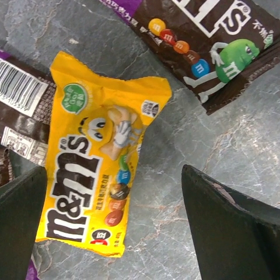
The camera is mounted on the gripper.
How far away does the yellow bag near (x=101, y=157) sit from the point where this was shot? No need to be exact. About 13 cm from the camera.
